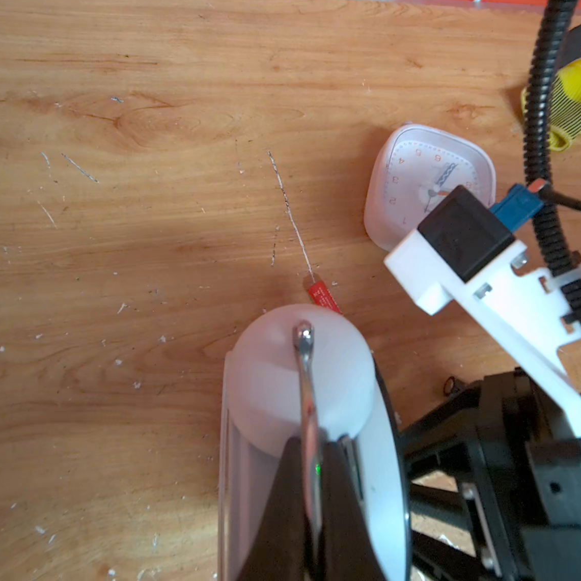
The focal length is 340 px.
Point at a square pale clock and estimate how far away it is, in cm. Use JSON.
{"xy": [429, 187], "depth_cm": 26.1}
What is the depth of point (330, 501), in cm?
7.2
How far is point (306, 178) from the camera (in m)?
0.282
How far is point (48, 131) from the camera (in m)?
0.251
